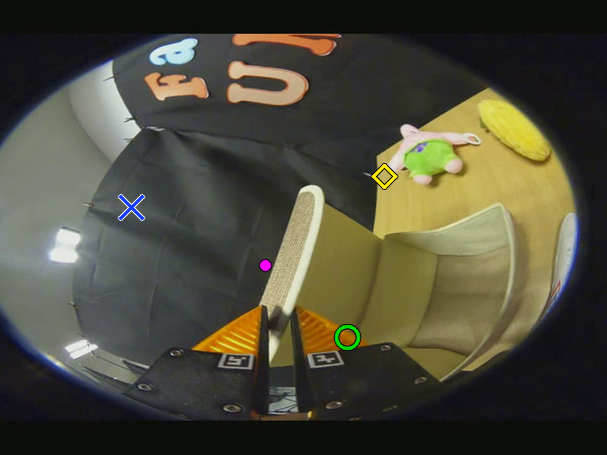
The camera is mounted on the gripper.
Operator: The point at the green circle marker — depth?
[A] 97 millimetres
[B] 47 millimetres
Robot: [A] 97 millimetres
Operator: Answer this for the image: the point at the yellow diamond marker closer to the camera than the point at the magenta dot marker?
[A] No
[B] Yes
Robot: [B] Yes
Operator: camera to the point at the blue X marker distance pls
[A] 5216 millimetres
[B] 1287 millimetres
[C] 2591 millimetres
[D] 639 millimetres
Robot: [D] 639 millimetres
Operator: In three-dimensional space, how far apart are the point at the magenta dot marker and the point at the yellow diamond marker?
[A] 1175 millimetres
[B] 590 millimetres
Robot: [B] 590 millimetres
